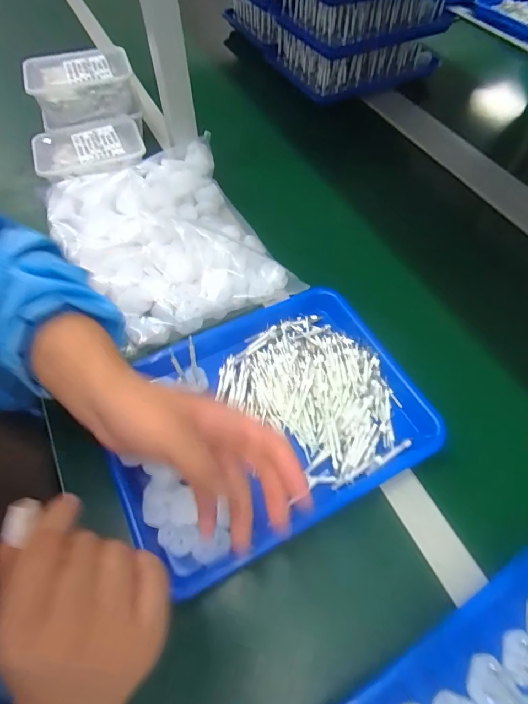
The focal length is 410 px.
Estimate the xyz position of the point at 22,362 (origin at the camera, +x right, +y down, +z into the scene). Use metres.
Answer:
(-0.192, 0.009, 0.327)

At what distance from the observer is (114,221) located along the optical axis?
1.874 feet

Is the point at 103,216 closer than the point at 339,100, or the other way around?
the point at 103,216

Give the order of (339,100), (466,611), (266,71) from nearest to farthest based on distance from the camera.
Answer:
(466,611), (339,100), (266,71)

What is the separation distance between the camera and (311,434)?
1.468 ft

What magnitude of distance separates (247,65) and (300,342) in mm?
885

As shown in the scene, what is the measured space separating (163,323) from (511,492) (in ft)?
2.022

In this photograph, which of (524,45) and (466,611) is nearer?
(466,611)

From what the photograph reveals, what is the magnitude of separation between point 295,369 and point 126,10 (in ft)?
4.955

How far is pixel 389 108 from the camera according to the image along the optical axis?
0.823m

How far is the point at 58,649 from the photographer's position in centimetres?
20.6

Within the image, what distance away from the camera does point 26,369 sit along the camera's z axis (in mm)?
331

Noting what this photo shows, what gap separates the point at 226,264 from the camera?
52.1 centimetres

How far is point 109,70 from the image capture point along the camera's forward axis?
2.180ft

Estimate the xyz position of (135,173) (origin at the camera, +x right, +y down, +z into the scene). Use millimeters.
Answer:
(-192, -268, 615)

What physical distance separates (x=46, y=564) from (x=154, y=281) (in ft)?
1.229

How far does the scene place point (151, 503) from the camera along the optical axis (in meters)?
0.404

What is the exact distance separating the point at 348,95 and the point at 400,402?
0.669 meters

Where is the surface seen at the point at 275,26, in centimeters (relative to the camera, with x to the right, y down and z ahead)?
(2.5, -71.1, 89.9)

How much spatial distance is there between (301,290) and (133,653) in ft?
1.380

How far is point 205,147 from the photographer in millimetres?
656

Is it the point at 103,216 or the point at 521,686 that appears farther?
the point at 103,216

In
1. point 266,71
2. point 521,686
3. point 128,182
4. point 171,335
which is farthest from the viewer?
point 266,71
